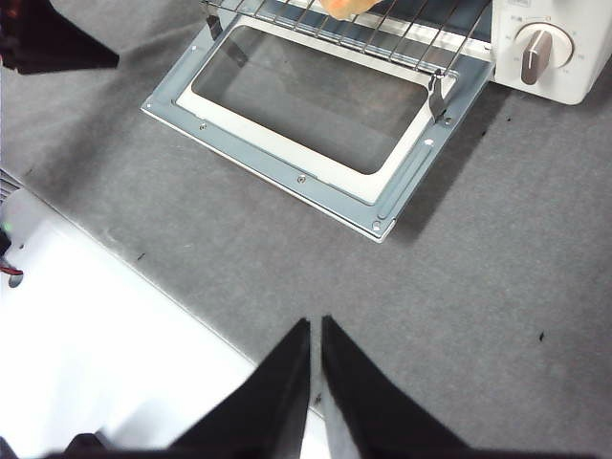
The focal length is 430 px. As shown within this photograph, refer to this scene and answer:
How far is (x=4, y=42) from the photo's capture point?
350 mm

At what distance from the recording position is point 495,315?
0.305 meters

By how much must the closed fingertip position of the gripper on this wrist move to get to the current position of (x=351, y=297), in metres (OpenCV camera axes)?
(0.029, 0.026, 0.220)

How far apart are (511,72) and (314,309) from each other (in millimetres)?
235

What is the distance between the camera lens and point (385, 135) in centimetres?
38.5

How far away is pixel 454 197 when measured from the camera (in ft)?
1.130

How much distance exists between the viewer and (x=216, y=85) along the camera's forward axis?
472 millimetres

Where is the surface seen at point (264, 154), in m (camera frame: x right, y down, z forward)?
(-0.042, -0.063, 0.369)

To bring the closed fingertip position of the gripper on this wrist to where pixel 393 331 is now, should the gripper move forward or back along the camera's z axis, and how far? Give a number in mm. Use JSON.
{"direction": "forward", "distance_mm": 200}

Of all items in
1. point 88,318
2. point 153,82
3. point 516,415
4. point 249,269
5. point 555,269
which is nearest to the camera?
point 516,415

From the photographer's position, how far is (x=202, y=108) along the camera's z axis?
1.353 feet

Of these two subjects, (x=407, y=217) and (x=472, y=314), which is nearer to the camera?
(x=472, y=314)

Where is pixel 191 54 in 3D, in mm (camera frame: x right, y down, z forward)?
(-126, -179, 447)

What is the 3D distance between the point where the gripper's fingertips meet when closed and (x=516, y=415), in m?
0.224

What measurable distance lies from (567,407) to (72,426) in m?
0.389

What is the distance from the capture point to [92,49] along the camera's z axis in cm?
40.8

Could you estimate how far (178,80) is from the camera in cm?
43.6

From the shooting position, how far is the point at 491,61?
0.328m

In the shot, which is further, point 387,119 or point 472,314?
point 387,119

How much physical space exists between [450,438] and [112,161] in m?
0.492

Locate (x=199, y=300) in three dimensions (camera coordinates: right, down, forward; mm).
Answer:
(-102, 65, 385)

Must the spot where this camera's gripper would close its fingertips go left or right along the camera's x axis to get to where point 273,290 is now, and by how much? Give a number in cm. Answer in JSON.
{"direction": "left", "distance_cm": 3.6}

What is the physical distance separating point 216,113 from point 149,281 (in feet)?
0.561

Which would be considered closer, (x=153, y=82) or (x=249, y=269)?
(x=249, y=269)

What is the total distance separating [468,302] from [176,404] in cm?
24.5

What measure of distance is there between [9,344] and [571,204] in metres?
0.523

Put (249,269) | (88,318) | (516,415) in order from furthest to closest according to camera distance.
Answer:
(88,318) > (249,269) > (516,415)
